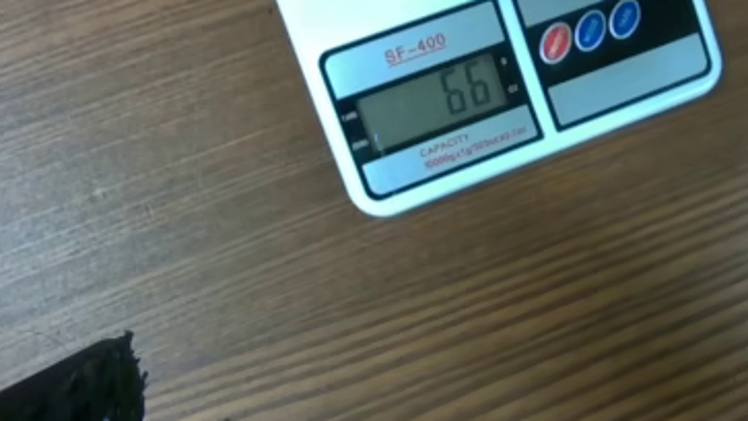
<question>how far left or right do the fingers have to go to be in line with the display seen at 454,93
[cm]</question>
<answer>left: 0.4</answer>
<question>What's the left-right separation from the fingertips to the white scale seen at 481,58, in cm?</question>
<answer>right: 0.5</answer>
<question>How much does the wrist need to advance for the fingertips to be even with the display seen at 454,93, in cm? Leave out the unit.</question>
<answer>15.4</answer>
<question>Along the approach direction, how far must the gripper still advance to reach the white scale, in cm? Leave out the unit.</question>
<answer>16.0</answer>
